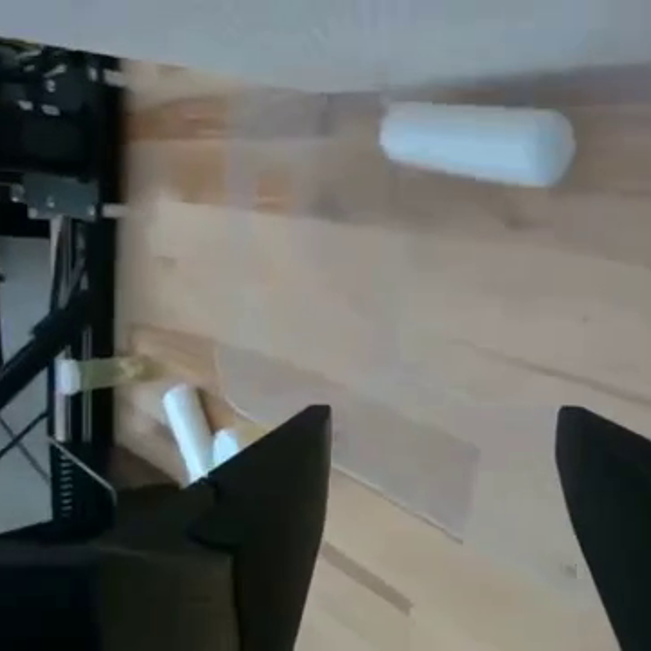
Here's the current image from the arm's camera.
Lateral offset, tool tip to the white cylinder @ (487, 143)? Close to 24 millimetres to the right.
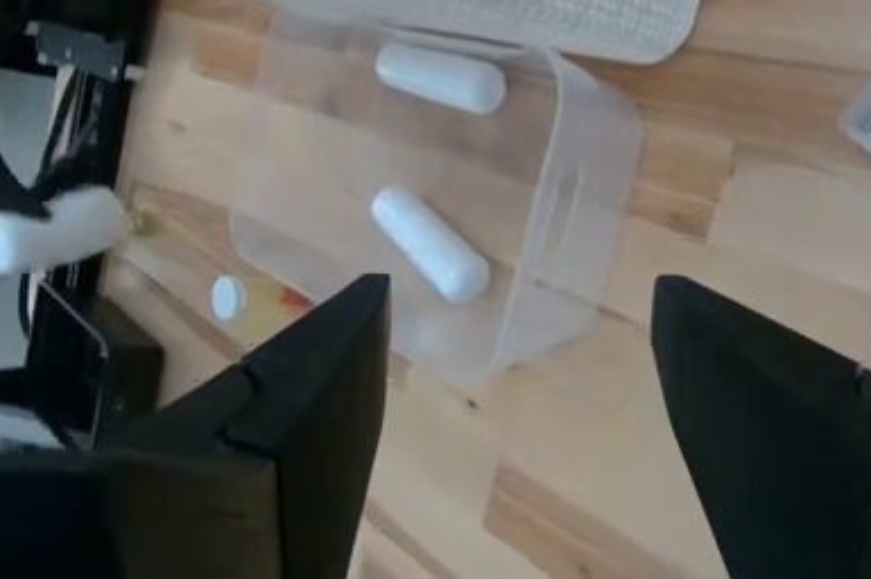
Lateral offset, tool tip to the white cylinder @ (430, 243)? Close to 22 millimetres to the left.
